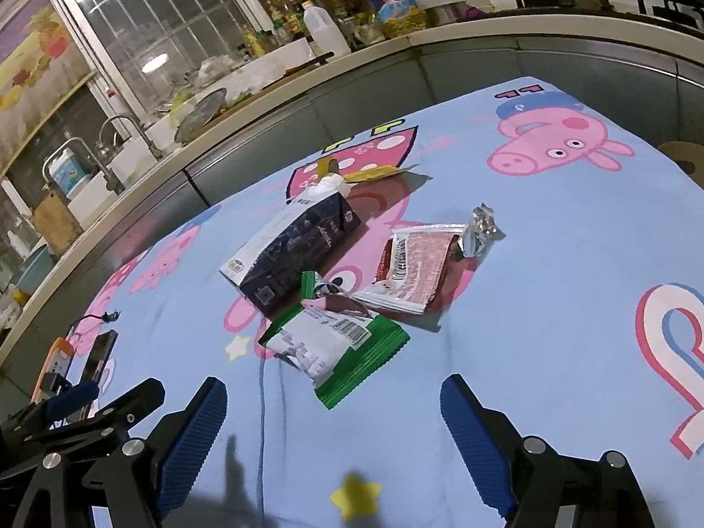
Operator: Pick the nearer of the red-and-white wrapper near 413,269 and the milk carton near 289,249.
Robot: the red-and-white wrapper
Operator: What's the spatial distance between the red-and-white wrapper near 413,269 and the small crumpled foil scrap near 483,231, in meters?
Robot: 0.057 meters
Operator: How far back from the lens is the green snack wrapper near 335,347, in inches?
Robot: 7.4 inches
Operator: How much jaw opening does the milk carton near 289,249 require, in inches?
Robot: 2.2 inches
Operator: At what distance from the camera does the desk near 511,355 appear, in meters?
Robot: 0.151 meters
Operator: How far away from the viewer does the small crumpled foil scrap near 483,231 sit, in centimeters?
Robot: 19.7 centimeters
